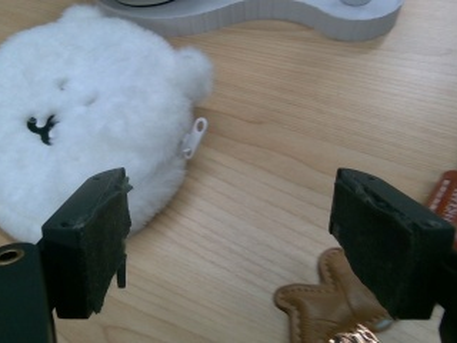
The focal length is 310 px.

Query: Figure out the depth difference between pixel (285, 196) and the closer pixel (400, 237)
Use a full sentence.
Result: Behind pixel (400, 237), at a greater camera distance, sits pixel (285, 196), by 8.6 cm.
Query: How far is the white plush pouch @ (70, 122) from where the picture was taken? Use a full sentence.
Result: The camera's distance to the white plush pouch @ (70, 122) comes out to 14.9 cm.
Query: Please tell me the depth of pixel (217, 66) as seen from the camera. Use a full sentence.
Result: The camera's distance to pixel (217, 66) comes out to 20.9 cm.
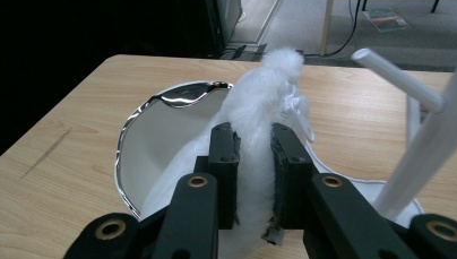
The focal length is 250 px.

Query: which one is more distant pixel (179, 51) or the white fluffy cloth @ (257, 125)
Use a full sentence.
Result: Comparing pixel (179, 51) with the white fluffy cloth @ (257, 125), the object at greater depth is pixel (179, 51).
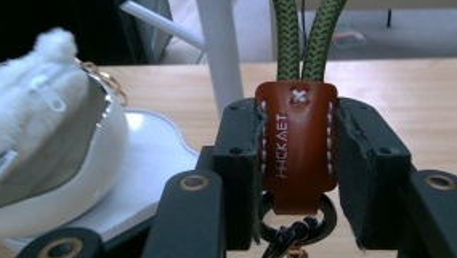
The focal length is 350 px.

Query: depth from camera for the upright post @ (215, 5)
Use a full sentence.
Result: The distance from the camera to the upright post @ (215, 5) is 19.3 cm.
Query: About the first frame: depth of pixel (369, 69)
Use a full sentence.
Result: The range from the camera to pixel (369, 69) is 19.8 cm.
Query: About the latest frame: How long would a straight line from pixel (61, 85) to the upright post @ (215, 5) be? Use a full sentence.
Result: The direct distance between pixel (61, 85) and the upright post @ (215, 5) works out to 11.1 cm.
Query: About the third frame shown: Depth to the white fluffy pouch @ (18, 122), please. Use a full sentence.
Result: The distance from the camera to the white fluffy pouch @ (18, 122) is 20.5 cm.
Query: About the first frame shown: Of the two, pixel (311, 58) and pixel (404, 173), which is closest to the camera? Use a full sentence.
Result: In the depth comparison of pixel (311, 58) and pixel (404, 173), the closer one is pixel (404, 173).
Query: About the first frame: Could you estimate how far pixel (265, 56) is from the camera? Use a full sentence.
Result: The camera sees pixel (265, 56) at a depth of 21.0 cm.
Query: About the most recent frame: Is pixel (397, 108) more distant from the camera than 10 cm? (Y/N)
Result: Y
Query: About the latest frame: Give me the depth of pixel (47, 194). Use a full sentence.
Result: Along the camera's viewing axis, pixel (47, 194) is 23.2 cm out.
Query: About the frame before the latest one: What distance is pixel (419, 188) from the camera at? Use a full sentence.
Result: Pixel (419, 188) lies at roughly 16.1 cm from the camera.
